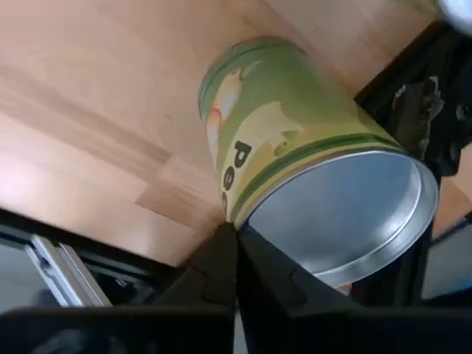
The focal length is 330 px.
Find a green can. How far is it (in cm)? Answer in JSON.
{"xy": [369, 192], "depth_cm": 12.2}
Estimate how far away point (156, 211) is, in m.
0.221
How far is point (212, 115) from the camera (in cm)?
14.4
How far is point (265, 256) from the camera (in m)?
0.077
